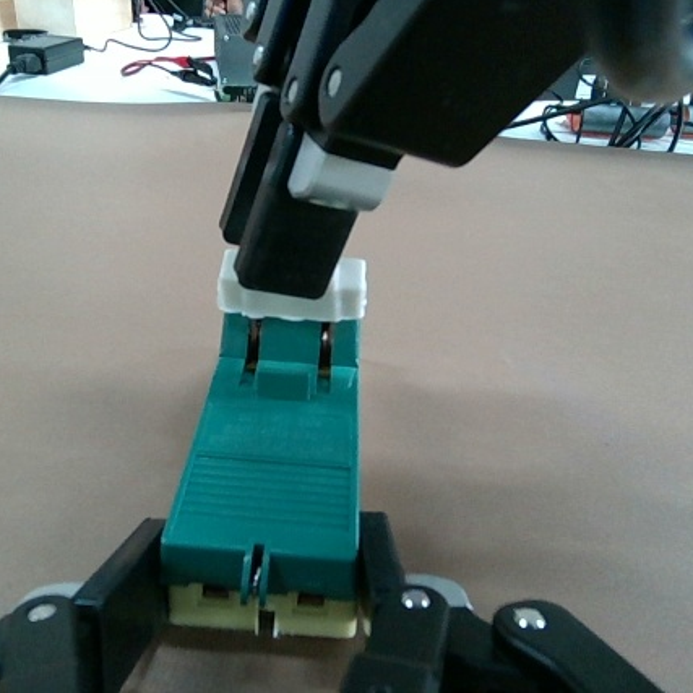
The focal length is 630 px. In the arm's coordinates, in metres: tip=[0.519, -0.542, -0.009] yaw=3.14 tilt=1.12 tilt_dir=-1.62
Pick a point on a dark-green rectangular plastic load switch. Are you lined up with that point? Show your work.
Dark-green rectangular plastic load switch: at (273, 474)
Where the gripper would land if lowered straight down: (262, 548)
Gap right in the picture ≈ 0.002 m
Gap up in the picture ≈ -0.003 m
Picture right, in the arm's axes = (cos(yaw), sin(yaw)) = (cos(3.14), sin(3.14)) = (-1.000, 0.002)
Picture up, in the arm's axes = (-sin(yaw), cos(yaw)) = (-0.002, -1.000)
Move = gap right * picture right + gap up * picture up = 0.002 * (-1.000, 0.002) + (-0.003) * (-0.002, -1.000) = (-0.002, 0.003) m
Goal = tip + move = (0.519, -0.542) + (-0.002, 0.003) = (0.517, -0.539) m
Distance to move = sqrt((-0.002)^2 + 0.003^2) = 0.004 m
Lined up (within 0.02 m)? 0.004 < 0.02, so yes
